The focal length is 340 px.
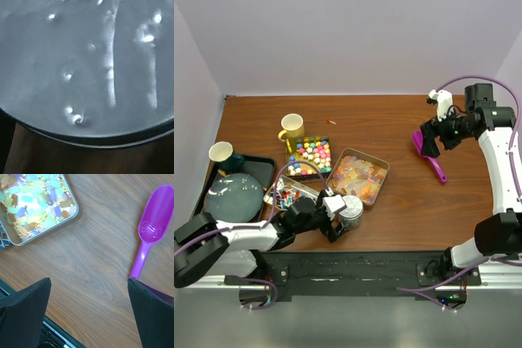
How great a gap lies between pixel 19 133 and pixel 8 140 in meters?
0.035

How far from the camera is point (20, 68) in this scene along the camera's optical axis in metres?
0.084

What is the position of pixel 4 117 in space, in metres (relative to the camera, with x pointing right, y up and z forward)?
(-0.033, -0.012, 0.143)

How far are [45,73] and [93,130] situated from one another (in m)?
0.018

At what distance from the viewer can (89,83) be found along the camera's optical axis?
0.259ft

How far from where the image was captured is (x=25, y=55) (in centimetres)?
8.4

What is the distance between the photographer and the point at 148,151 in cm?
17.6

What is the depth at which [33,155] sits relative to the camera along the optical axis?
0.592 ft

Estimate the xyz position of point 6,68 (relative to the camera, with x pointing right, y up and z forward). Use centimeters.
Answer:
(-1.9, 0.5, 8.5)

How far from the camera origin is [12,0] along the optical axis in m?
0.087

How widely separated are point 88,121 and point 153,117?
0.049 ft

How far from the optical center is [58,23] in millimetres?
83

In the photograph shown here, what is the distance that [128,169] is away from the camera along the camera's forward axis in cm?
17.5

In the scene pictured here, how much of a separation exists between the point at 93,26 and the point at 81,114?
0.021 m

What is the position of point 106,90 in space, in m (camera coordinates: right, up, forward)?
(0.005, -0.001, 0.078)

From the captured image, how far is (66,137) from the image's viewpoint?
8.1 cm
